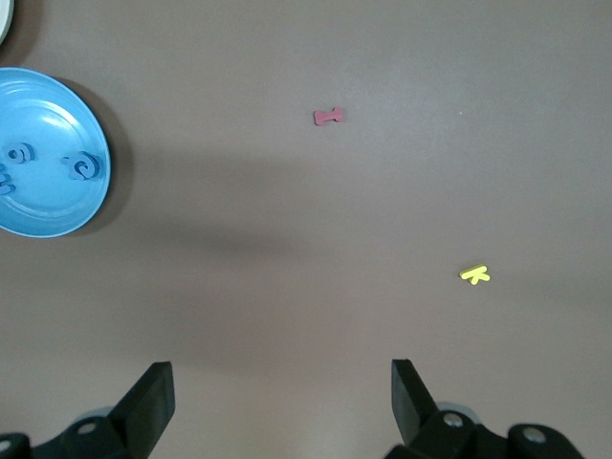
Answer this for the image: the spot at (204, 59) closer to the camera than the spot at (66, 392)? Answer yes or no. Yes.
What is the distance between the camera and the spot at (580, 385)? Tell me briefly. Approximately 51.8 centimetres.
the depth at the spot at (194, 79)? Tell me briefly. 42.9 centimetres or so.
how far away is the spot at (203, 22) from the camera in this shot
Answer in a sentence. It's about 41.4 centimetres away.
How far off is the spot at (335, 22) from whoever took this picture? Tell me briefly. About 41.0 centimetres.
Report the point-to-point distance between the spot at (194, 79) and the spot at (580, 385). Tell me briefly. About 65.7 centimetres apart.
